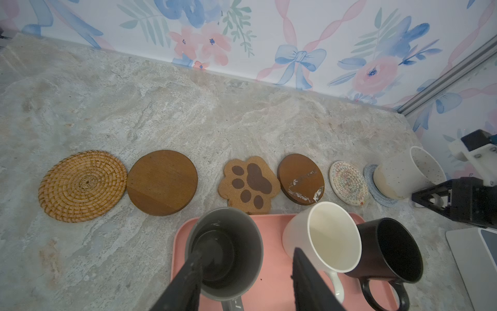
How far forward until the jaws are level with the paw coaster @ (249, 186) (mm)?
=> Roughly 211 millimeters ahead of the tips.
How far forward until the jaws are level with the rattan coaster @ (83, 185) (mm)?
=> Roughly 153 millimeters ahead of the tips.
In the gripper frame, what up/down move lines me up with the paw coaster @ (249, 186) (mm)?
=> It's 106 millimeters down.
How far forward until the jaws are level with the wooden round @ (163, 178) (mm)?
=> Roughly 183 millimeters ahead of the tips.
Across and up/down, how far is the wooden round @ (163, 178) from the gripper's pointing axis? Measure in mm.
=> It's 137 millimeters left and 72 millimeters down.
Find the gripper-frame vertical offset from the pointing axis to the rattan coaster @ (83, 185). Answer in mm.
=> The gripper should go 63 millimeters down.
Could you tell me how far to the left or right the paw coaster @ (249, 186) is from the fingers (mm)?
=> From here, 8 millimeters right.
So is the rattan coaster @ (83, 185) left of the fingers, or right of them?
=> I'm going with left.
